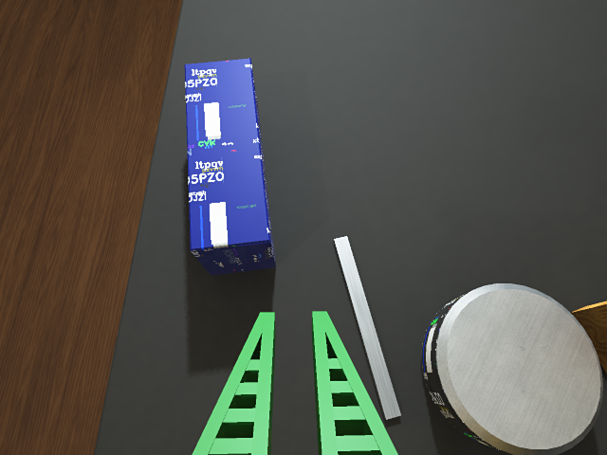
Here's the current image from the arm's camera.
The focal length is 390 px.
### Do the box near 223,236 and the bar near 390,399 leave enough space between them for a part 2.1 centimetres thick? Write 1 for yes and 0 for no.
1

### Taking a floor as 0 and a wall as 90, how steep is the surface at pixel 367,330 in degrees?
0

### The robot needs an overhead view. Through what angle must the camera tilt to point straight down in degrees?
21

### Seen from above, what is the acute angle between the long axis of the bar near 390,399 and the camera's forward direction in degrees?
16

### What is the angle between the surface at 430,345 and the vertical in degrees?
0

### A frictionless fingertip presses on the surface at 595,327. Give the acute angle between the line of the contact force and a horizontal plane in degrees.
0

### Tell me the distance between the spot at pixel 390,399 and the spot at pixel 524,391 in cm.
6.8

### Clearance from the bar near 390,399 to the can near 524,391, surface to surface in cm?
1.9

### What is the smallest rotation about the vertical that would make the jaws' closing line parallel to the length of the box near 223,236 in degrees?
83

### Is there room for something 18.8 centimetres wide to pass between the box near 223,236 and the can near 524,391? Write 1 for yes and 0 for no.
0

